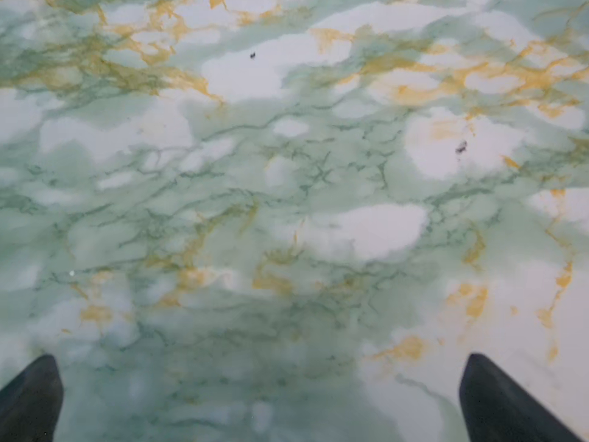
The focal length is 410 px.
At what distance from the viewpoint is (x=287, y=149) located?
209 millimetres

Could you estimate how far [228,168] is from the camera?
202 mm

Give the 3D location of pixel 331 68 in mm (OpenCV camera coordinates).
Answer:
(22, -85, 235)

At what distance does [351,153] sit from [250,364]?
10.3 cm

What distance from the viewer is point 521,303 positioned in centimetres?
17.6

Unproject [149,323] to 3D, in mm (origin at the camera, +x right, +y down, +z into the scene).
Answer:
(-58, 37, 168)

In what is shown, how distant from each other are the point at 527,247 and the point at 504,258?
0.012m

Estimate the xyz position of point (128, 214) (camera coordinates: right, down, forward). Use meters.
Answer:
(-0.079, -0.004, 0.190)

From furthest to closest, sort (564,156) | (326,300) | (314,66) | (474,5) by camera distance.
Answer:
(474,5) → (314,66) → (564,156) → (326,300)

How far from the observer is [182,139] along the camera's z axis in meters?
0.210

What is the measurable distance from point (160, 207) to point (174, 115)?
0.182ft

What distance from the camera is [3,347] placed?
0.162m

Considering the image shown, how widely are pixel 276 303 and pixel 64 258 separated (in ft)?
0.315

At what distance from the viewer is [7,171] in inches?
7.85

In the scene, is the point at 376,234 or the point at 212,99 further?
the point at 212,99

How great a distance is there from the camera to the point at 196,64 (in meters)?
0.236

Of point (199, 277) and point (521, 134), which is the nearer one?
point (199, 277)

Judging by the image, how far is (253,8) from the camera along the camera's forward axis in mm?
261

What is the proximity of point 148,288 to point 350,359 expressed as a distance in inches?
3.31

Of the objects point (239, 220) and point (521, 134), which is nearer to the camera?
point (239, 220)

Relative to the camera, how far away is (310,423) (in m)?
0.156

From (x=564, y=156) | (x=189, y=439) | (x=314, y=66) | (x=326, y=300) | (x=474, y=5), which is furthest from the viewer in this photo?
(x=474, y=5)
